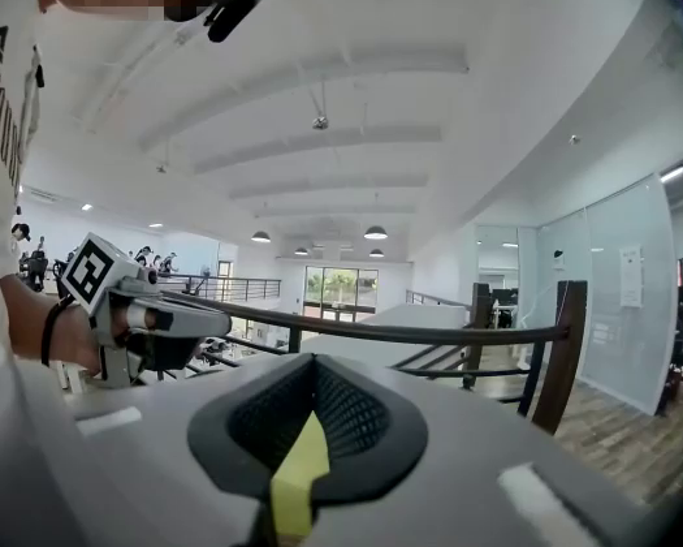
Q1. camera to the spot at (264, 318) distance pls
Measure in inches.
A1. That's 43.7 in.

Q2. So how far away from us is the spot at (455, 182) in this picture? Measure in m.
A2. About 2.618 m.

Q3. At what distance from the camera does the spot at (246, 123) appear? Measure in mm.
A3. Close to 2610 mm.

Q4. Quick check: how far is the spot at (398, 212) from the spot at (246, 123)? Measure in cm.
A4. About 468.3 cm, straight-line.

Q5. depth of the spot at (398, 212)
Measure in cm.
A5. The depth is 575.1 cm.

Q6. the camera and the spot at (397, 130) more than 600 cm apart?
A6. No

